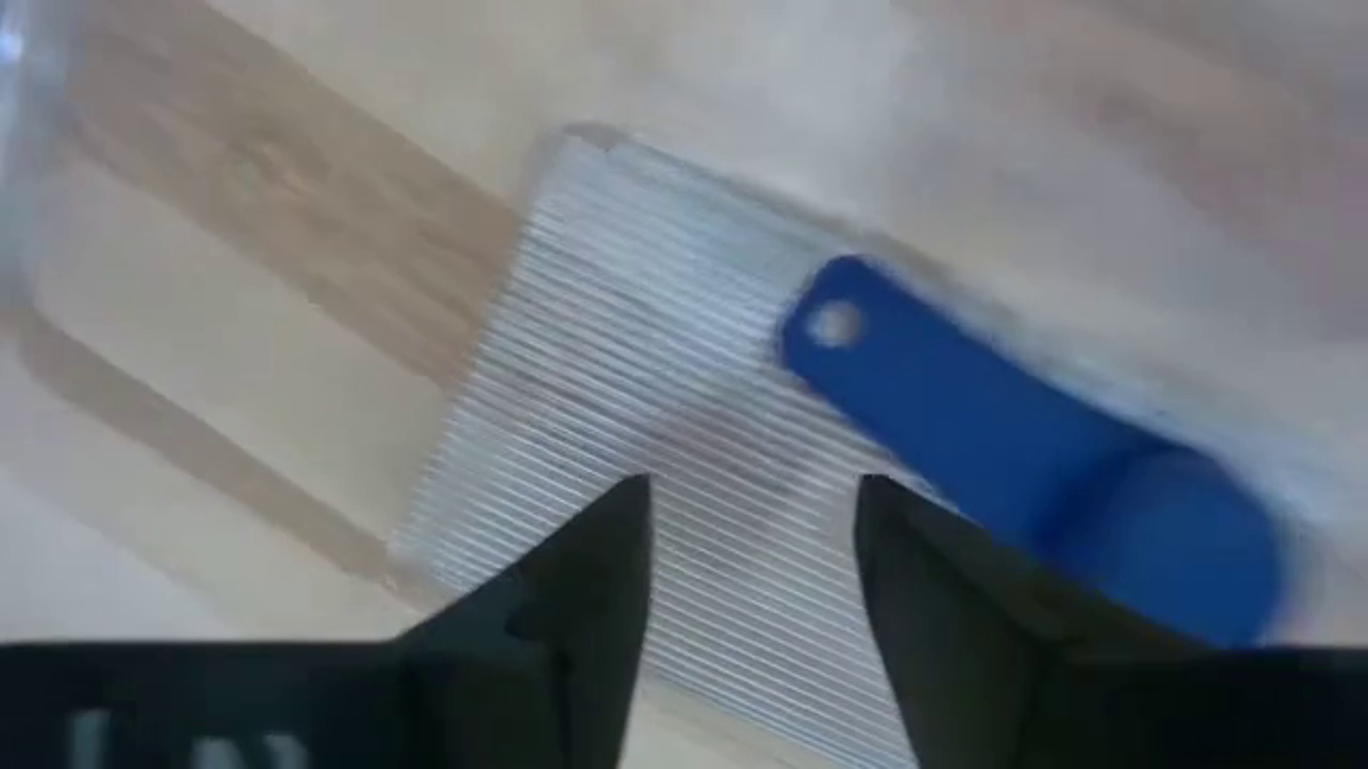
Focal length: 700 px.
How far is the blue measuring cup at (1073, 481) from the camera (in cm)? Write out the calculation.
Physical span ≈ 12.6 cm
Opposite edges: (784, 315), (1279, 599)
Span in pixels = √((1279 - 784)² + (599 - 315)²) = 571 px
Distance = focal length × physical span / span in pixels = 700 × 12.6 / 571 = 15.4 cm
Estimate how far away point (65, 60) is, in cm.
16.6
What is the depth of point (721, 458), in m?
0.169
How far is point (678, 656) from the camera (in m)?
0.178
